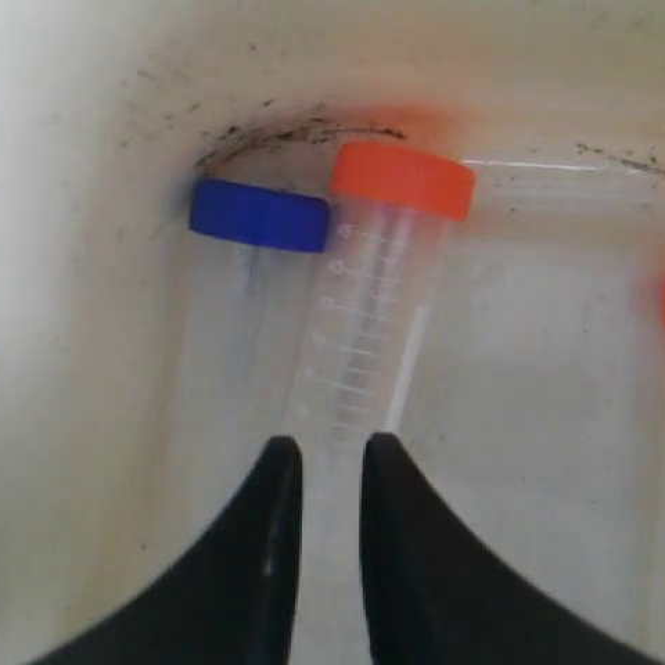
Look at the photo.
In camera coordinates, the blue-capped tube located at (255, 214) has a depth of seventeen centimetres.
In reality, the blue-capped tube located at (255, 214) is three centimetres wide.
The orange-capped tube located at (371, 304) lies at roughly eighteen centimetres from the camera.
